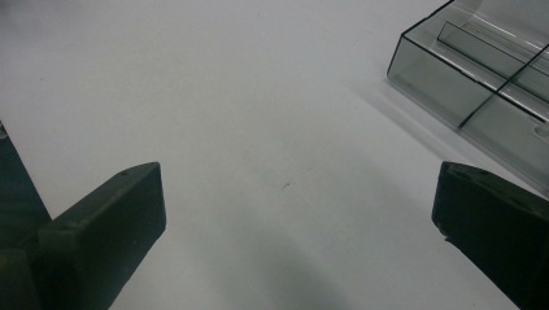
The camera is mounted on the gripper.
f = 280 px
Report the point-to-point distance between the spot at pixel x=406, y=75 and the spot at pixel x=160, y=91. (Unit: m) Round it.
0.19 m

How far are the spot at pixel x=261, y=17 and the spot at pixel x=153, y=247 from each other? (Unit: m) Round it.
0.21 m

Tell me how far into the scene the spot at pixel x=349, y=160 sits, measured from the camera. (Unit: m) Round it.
0.19 m

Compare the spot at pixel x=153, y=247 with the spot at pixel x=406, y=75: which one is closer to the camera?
the spot at pixel x=153, y=247

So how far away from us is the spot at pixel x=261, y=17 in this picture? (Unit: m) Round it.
0.26 m

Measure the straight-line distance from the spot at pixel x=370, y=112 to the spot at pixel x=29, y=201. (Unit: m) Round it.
0.24 m

